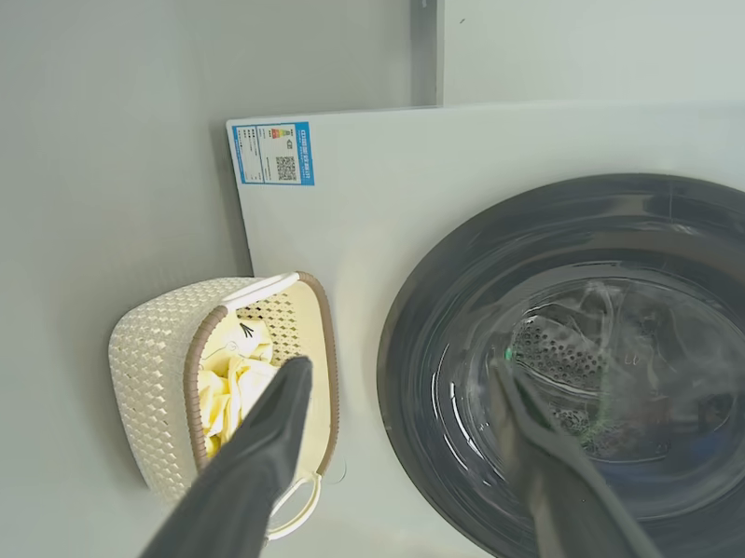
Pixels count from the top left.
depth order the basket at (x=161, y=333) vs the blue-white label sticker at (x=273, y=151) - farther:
blue-white label sticker
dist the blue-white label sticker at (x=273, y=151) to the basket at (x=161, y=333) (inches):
9
